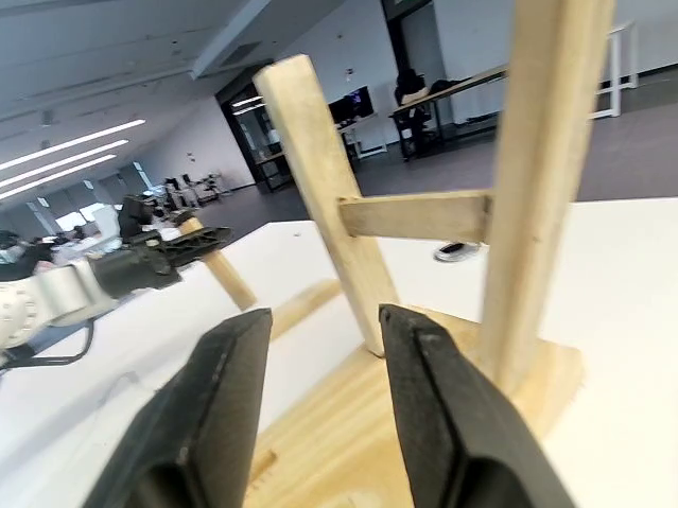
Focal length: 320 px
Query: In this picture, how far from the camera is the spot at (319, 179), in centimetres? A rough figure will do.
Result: Around 22 cm.
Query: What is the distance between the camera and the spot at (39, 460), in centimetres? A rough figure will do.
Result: Around 34 cm.
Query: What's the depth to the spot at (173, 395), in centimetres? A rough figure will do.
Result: Around 6 cm.
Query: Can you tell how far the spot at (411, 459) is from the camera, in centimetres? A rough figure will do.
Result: Around 7 cm.
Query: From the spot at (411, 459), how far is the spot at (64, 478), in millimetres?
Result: Around 414 mm.
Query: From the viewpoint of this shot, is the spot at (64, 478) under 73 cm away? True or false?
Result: True.
